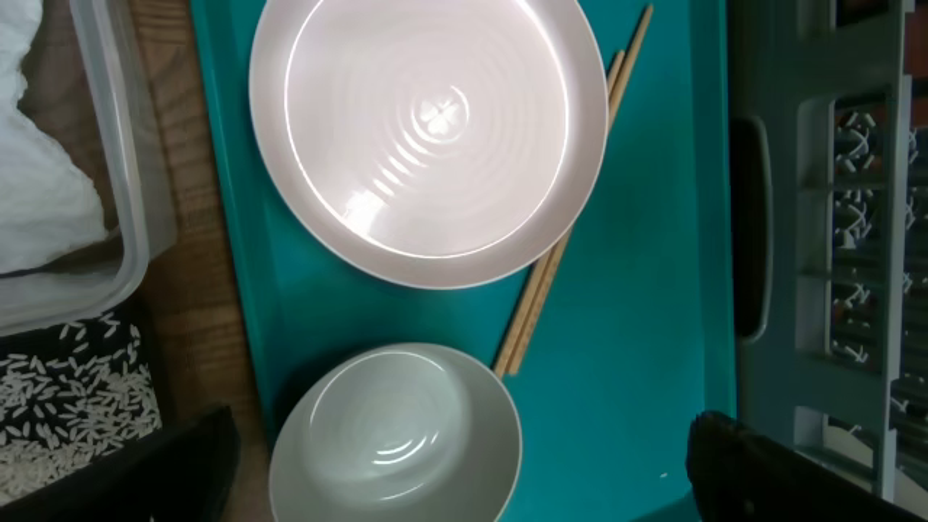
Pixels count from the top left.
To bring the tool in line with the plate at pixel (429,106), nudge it left.
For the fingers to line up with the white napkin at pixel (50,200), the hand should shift 177 mm to the left.
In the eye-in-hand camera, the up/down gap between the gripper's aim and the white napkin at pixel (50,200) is 8 mm up.
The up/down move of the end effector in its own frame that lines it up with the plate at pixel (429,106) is 36 mm up.
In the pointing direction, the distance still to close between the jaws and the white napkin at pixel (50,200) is 118 mm.
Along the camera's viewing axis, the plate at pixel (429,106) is 254 mm out.
